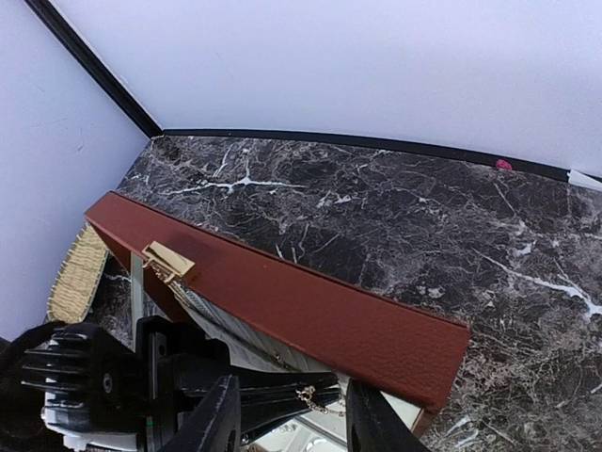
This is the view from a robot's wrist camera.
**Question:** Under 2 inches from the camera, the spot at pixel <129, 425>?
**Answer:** No.

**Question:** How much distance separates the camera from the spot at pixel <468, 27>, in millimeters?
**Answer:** 238 millimeters.

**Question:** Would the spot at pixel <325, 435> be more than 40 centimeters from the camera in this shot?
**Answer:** No.

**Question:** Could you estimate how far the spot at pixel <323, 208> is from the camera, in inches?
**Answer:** 15.6 inches.

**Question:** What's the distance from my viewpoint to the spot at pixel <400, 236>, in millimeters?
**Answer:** 336 millimeters.

